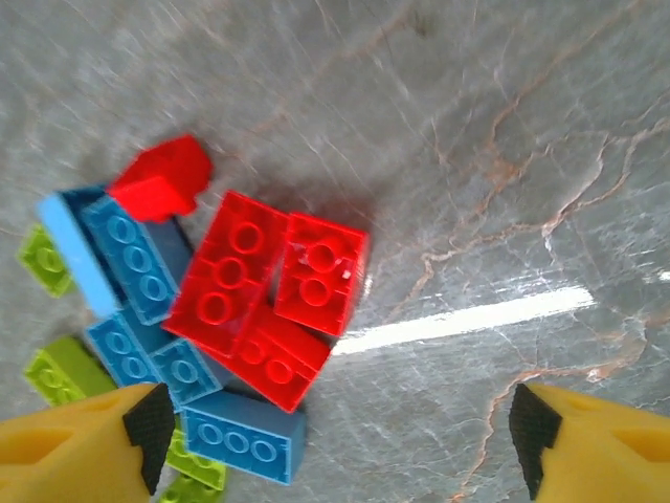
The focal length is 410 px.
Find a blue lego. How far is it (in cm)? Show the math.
Position in the image: (236, 430)
Endpoints: (181, 416), (303, 451)
Size in the image = √((303 − 181)² + (451 − 416)²) = 127 px
Actual size ≈ 6.9 cm
Depth = focal length × actual size / size in the image = 410 × 6.9 / 127 = 22.3 cm
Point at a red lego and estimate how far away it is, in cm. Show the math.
Position in the image: (159, 186)
Endpoints: (132, 216), (201, 147)
Size in the image = √((201 − 132)² + (216 − 147)²) = 98 px
Actual size ≈ 4.4 cm
Depth = focal length × actual size / size in the image = 410 × 4.4 / 98 = 18.4 cm
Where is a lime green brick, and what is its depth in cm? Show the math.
Position in the image: (38, 256)
Endpoints: (27, 238), (62, 294)
Size in the image = √((62 − 27)² + (294 − 238)²) = 66 px
Actual size ≈ 3.5 cm
Depth = focal length × actual size / size in the image = 410 × 3.5 / 66 = 21.7 cm
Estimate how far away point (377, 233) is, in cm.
18.0
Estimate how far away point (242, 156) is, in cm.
19.0
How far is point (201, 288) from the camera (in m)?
0.174
